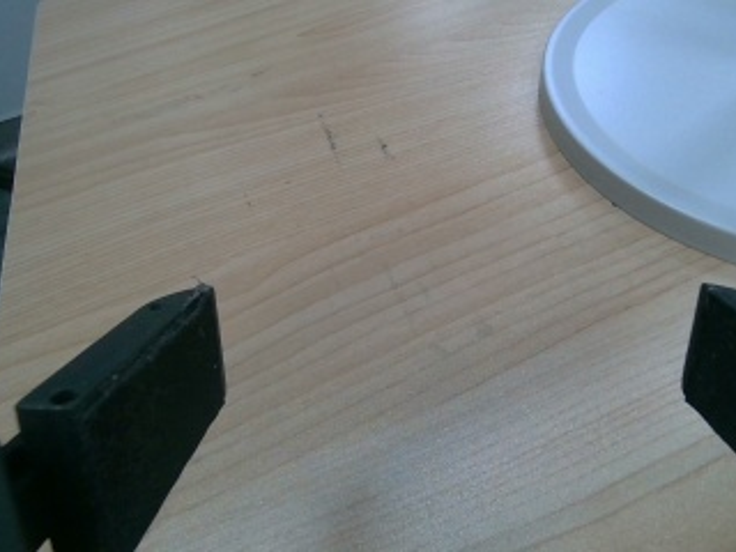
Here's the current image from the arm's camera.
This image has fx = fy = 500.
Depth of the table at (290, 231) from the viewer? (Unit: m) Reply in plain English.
In camera coordinates, the table at (290, 231) has a depth of 0.200 m.
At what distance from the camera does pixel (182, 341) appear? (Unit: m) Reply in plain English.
The camera depth at pixel (182, 341) is 0.082 m.
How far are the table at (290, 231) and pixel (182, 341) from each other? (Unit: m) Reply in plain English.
The table at (290, 231) and pixel (182, 341) sit about 0.121 m from each other.
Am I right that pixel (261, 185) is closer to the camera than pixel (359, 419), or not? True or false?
False
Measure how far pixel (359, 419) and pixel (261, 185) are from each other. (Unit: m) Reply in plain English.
The distance from pixel (359, 419) to pixel (261, 185) is 0.116 m.
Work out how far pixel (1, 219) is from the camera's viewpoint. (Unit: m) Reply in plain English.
The camera sees pixel (1, 219) at a depth of 1.205 m.
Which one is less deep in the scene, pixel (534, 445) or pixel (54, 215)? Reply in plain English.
Weighing pixel (534, 445) against pixel (54, 215) for camera distance, the nearer is pixel (534, 445).
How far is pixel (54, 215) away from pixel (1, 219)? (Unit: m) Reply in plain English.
Going straight from pixel (54, 215) to pixel (1, 219) covers 1.215 m.
